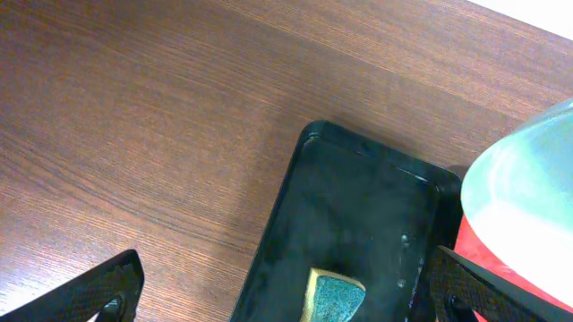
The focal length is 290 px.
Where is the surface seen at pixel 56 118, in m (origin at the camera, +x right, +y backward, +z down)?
(-0.254, -0.317, -0.048)

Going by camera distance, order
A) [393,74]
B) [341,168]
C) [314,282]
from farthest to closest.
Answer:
[393,74], [341,168], [314,282]

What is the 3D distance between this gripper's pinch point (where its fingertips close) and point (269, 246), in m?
0.225

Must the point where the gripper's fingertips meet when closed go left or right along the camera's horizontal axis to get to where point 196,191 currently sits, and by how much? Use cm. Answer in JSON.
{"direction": "left", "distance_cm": 9.8}

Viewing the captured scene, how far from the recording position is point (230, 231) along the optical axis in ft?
1.029

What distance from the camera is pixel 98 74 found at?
33.1 cm

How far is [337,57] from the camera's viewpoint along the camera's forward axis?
1.203 ft

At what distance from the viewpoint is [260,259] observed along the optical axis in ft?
1.011

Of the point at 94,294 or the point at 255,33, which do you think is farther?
the point at 255,33

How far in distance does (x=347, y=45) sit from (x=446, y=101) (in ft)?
0.478

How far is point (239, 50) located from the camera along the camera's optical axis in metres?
0.355

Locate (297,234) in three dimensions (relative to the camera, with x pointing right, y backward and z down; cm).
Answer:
(1.1, -31.8, 8.0)

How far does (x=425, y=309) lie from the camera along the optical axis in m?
0.297

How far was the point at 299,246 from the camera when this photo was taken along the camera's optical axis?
316 mm

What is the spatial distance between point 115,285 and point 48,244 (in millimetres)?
291

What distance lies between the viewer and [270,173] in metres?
0.330

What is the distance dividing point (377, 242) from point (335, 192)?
73mm

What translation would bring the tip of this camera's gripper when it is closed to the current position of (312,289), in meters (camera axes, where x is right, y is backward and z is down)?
(0.027, -0.193, 0.093)

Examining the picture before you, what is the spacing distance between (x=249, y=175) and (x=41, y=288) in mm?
232

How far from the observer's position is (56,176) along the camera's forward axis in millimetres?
305

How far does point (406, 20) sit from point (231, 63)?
241 mm

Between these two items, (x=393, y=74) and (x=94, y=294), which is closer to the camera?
(x=94, y=294)

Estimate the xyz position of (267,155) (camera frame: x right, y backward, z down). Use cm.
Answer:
(-2.3, -33.4, -0.7)

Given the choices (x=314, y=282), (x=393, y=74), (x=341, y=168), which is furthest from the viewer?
(x=393, y=74)

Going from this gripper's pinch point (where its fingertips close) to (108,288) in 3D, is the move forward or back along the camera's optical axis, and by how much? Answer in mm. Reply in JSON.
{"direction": "back", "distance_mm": 18}

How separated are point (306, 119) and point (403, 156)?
0.383ft
